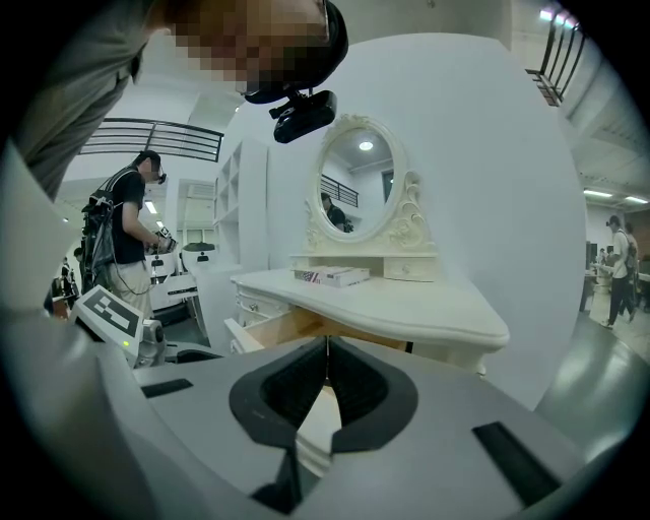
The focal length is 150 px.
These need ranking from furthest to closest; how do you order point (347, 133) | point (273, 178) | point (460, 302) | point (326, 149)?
1. point (273, 178)
2. point (326, 149)
3. point (347, 133)
4. point (460, 302)

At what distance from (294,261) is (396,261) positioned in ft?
1.799

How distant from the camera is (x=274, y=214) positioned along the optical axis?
3.861ft

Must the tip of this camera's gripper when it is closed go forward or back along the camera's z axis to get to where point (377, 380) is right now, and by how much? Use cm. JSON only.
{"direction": "back", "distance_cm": 5.1}

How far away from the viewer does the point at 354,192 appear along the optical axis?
0.746m

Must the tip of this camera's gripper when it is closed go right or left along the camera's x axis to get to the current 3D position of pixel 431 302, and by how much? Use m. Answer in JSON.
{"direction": "right", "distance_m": 0.224}

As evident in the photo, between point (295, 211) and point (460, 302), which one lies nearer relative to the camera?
point (460, 302)

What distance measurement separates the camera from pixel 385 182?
63.2 centimetres

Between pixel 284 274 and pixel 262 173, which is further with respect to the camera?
pixel 262 173

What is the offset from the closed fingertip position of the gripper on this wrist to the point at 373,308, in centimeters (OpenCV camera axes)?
(9.4, 3.5, 17.4)

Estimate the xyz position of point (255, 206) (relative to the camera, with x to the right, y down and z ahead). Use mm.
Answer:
(-598, -459, 1158)

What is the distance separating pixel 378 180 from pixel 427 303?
1.987 ft

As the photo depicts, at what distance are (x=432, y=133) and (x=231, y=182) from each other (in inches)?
60.45

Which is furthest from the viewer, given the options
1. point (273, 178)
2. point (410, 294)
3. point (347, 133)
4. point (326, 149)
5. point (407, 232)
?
point (273, 178)

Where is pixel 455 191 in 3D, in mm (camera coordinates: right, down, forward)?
(488, -270, 454)

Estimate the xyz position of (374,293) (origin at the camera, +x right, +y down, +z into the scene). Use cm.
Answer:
(11.9, 7.9, 37.8)

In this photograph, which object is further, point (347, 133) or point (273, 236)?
point (273, 236)

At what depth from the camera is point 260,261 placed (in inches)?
47.98

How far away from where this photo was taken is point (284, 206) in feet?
3.575

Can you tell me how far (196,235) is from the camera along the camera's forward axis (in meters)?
3.299

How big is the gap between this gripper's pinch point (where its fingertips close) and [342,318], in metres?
0.195

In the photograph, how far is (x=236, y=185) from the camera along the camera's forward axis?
118.2 cm

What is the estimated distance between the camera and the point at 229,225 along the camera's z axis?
1.547 meters

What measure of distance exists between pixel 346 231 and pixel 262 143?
3.974 ft

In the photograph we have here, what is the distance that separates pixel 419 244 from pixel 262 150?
1470mm

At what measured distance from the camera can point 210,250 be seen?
1.901 metres

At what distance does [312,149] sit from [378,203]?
61.1cm
